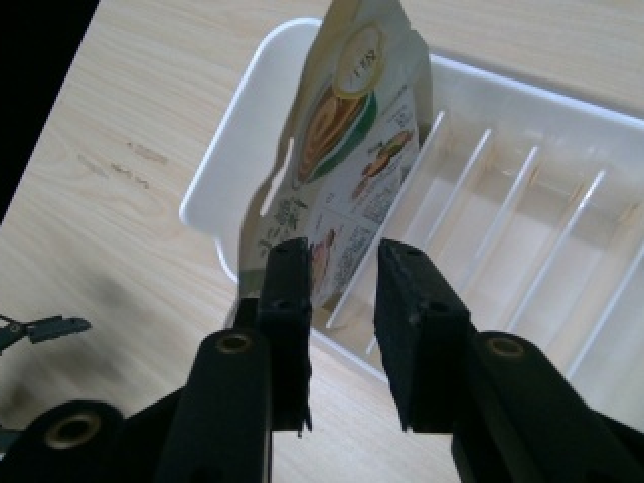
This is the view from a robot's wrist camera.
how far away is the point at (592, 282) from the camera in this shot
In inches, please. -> ~9.3in
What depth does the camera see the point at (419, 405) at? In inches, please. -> ~3.0in
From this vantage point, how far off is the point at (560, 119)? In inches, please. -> ~7.2in
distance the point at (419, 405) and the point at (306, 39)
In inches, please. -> ~7.9in
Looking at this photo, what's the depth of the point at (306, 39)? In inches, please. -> ~8.9in
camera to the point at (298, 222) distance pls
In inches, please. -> ~6.3in
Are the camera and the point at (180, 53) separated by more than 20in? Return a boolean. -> false
